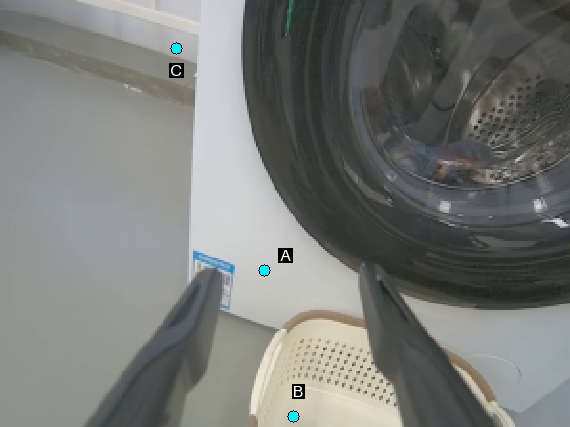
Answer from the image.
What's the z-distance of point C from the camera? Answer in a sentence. Relative to the camera, point C sits at a depth of 1.048 metres.
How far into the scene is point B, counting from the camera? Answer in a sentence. The picture puts point B at a depth of 0.451 metres.
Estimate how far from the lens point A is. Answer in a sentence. From where the picture was taken, point A is about 0.463 metres away.
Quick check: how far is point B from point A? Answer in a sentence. Taking depth into account, point B and point A are 0.193 metres apart.
